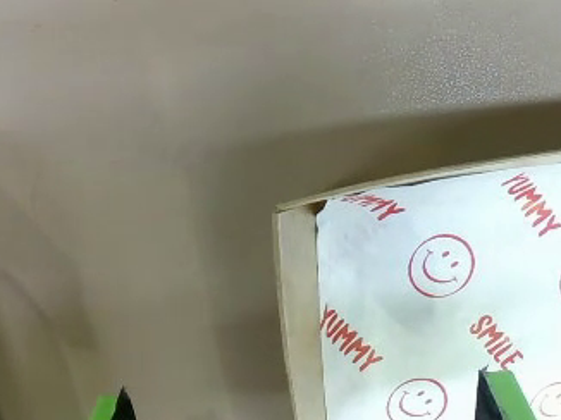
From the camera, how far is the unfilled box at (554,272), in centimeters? ~16.3 centimeters
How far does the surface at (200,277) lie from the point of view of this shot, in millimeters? ~161 millimeters
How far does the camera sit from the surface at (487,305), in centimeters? ~16.6 centimeters
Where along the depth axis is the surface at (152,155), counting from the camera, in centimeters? ~15.1 centimeters
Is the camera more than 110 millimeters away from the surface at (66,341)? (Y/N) Y
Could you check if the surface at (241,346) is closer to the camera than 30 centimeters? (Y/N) Y
